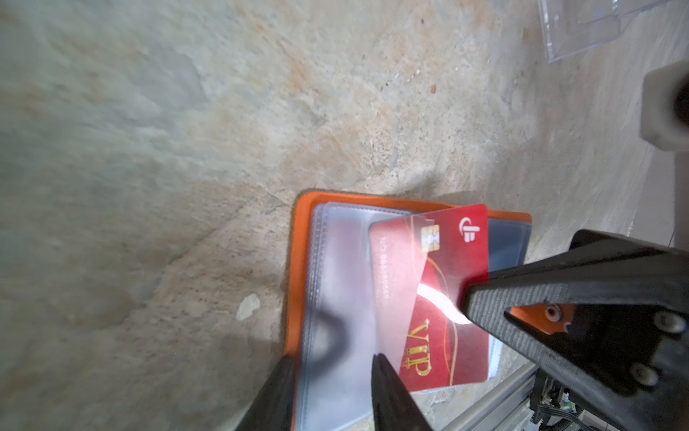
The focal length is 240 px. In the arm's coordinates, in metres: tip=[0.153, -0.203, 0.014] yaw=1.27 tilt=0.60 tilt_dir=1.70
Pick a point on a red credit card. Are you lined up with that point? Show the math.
Red credit card: at (429, 250)
Going straight down, the gripper lands at: (323, 361)
Offset right in the picture ~ 0.049 m
Offset up in the picture ~ 0.038 m
Picture right, in the arm's axes = (cos(yaw), sin(yaw)) = (cos(1.27), sin(1.27)) = (0.296, 0.955)
Picture up, in the arm's axes = (-sin(yaw), cos(yaw)) = (-0.955, 0.296)
Move = offset right * picture right + offset up * picture up = 0.049 * (0.296, 0.955) + 0.038 * (-0.955, 0.296) = (-0.022, 0.058) m
New position = tip + move = (0.153, -0.203) + (-0.022, 0.058) = (0.131, -0.145) m
Distance to move = sqrt((-0.022)**2 + 0.058**2) = 0.062 m
Lined up (within 0.02 m)? 0.062 >= 0.02, so no
